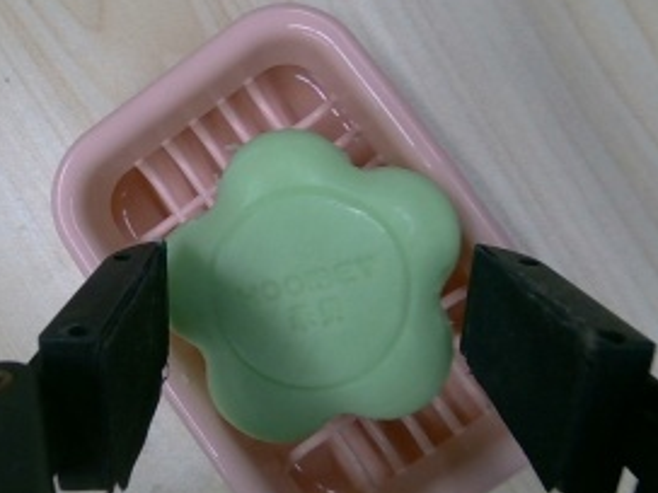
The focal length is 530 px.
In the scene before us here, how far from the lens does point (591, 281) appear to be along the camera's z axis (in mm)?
157

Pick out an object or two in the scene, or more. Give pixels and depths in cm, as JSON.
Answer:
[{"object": "pink dish", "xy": [119, 160], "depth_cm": 12.3}]

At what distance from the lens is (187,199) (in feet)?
0.46

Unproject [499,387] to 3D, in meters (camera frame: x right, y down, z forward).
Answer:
(0.027, 0.023, 0.090)

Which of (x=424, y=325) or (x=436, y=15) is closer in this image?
(x=424, y=325)

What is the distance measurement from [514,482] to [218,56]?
0.463 feet

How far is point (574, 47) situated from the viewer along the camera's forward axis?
0.513 feet

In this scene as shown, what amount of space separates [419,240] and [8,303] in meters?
0.13

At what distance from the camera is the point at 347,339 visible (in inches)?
3.37

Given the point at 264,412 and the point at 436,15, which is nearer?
the point at 264,412

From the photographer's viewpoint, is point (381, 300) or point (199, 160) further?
point (199, 160)

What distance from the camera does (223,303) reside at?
84 millimetres

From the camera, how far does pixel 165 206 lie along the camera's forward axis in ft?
0.46

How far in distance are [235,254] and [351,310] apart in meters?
0.02

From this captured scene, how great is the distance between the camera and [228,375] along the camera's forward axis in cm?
8.6

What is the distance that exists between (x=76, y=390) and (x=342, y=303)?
48 mm

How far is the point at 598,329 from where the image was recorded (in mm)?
71

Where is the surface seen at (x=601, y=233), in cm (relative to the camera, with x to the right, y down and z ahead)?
(7.6, -0.4, 15.7)
